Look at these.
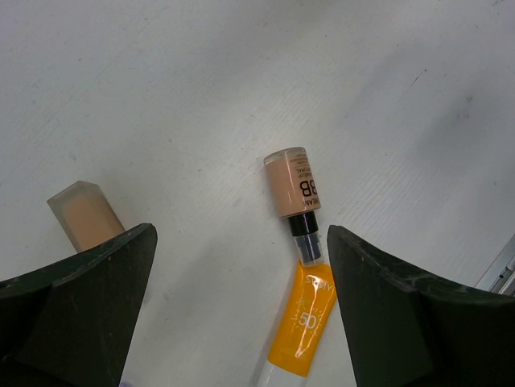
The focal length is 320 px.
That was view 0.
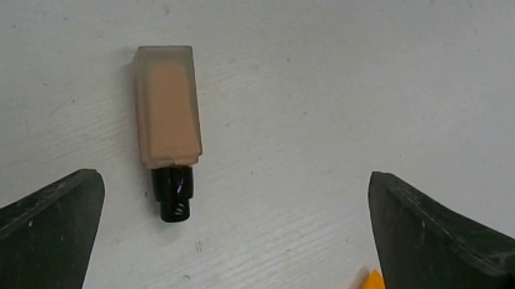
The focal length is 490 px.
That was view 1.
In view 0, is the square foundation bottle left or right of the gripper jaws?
left
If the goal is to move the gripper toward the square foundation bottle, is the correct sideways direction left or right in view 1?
left
